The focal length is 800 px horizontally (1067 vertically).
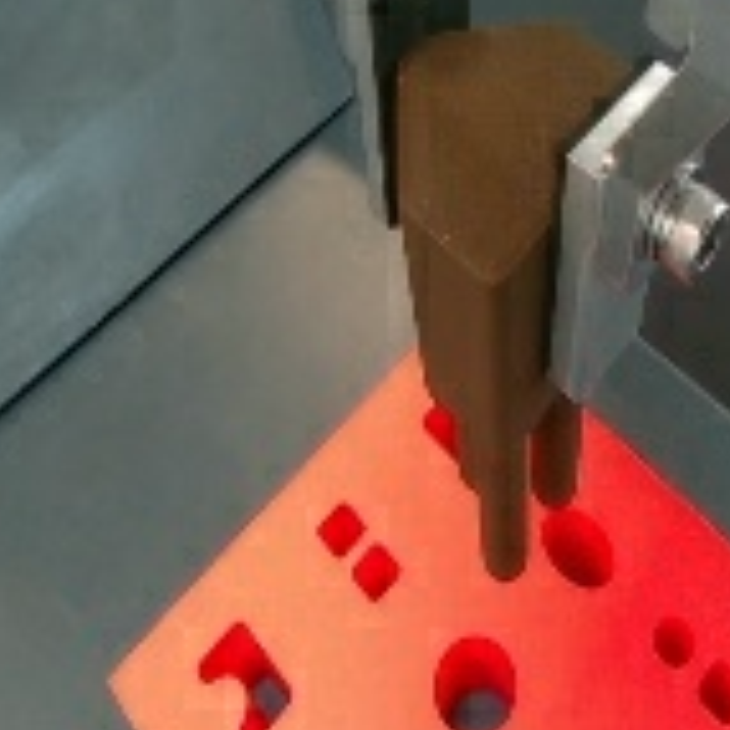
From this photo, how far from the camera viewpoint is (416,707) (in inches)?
13.08

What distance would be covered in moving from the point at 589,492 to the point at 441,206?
0.267m

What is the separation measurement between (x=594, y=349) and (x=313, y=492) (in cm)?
27.3

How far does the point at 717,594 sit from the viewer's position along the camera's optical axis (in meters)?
0.332

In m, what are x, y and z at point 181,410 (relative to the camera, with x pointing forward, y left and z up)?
(0.491, 0.108, -0.021)

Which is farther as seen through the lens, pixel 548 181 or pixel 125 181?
pixel 125 181

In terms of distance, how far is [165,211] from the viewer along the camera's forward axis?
0.548 meters

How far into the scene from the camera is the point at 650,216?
110 mm

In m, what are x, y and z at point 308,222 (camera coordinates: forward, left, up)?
(0.550, 0.036, 0.072)

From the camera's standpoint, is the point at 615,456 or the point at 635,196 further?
the point at 615,456

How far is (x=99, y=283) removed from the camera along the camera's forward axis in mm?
533

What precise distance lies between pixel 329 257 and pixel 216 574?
0.204 metres

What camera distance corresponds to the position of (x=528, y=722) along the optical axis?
1.051 ft

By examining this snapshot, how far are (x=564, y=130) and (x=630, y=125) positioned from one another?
0.013m

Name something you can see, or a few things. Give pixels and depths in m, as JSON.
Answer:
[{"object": "block", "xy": [303, 717], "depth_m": 0.338}]

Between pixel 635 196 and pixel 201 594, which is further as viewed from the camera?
pixel 201 594

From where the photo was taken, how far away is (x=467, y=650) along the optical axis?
0.348 meters

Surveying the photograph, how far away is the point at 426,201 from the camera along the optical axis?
127 mm
